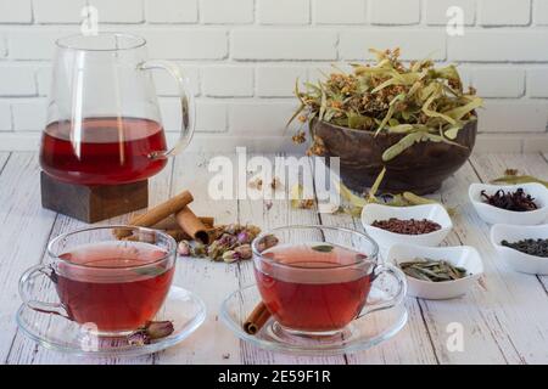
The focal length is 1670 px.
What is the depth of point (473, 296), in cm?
137.8
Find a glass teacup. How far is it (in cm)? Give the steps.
Position in the image: (105, 277)
Edges: (20, 289), (174, 268)
Size in pixels = sqrt((174 - 20)^2 + (289 - 268)^2) = 155 px
True size ≈ 11.8 cm
Depth = focal length * true size / size in pixels = 1670 * 11.8 / 155 = 127.1 cm
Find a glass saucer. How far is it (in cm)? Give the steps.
Position in the image: (111, 347)
Edges: (26, 334), (203, 320)
Size in pixels = sqrt((203 - 26)^2 + (334 - 320)^2) = 178 px
True size ≈ 13.6 cm
Depth = focal length * true size / size in pixels = 1670 * 13.6 / 178 = 127.6 cm
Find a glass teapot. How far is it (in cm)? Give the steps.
Position in the image: (108, 112)
Edges: (102, 184), (115, 33)
Size in pixels = sqrt((115 - 102)^2 + (184 - 33)^2) = 152 px
True size ≈ 13.6 cm
Depth = focal length * true size / size in pixels = 1670 * 13.6 / 152 = 149.4 cm
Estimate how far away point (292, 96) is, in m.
1.79
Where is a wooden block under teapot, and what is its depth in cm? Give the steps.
Position in the image: (93, 198)
Edges: (42, 197), (147, 201)
Size in pixels = sqrt((147 - 42)^2 + (201 - 197)^2) = 105 px
True size ≈ 9.8 cm
Depth = focal length * true size / size in pixels = 1670 * 9.8 / 105 = 155.9 cm
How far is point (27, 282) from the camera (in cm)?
128.7
